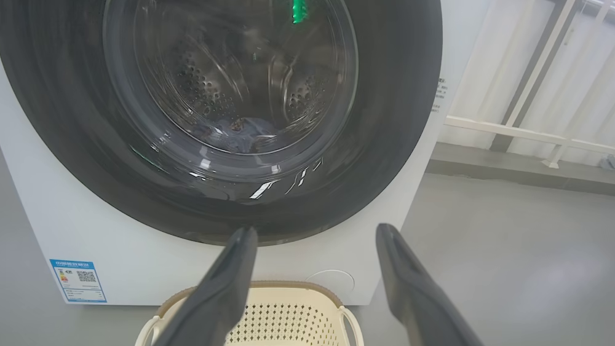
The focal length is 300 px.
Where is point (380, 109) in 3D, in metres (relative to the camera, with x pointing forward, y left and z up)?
(0.355, -0.089, 0.076)

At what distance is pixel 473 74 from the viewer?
1212 millimetres

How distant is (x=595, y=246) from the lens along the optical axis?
3.150ft

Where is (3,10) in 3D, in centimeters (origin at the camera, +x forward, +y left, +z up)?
(25.0, 25.7, 13.8)

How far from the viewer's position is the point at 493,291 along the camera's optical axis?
2.314ft

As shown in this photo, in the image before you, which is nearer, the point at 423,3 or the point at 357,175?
the point at 423,3

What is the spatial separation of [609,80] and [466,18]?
1.556 m

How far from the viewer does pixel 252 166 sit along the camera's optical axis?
1.410ft

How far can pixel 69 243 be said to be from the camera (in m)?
0.442

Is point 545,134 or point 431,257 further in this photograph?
point 545,134

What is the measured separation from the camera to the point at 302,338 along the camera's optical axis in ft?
1.725

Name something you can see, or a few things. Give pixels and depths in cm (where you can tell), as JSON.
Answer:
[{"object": "clothes", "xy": [238, 133]}, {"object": "white washing machine", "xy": [66, 220], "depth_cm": 42.1}, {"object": "cream basket", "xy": [281, 288], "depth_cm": 48.4}, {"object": "white railing", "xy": [559, 138], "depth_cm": 137.8}, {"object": "washing machine door", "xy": [55, 108], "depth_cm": 31.9}]

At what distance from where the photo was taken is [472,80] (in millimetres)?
1230

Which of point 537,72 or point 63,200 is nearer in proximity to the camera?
point 63,200

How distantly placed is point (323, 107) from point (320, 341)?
1.290ft

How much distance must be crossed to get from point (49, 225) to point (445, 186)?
47.22 inches

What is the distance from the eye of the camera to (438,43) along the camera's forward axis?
0.318 metres

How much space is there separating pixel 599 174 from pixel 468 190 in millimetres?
920
